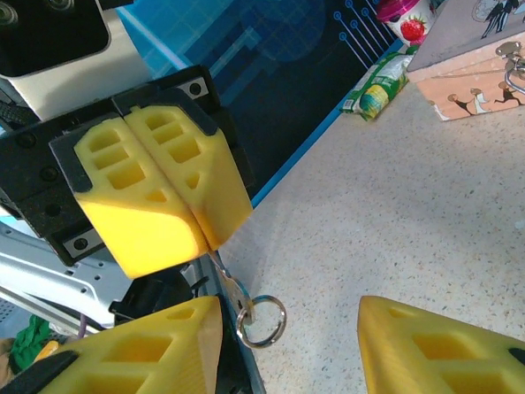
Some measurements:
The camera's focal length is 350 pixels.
end effector tip to the padlock distance ... 365 millimeters
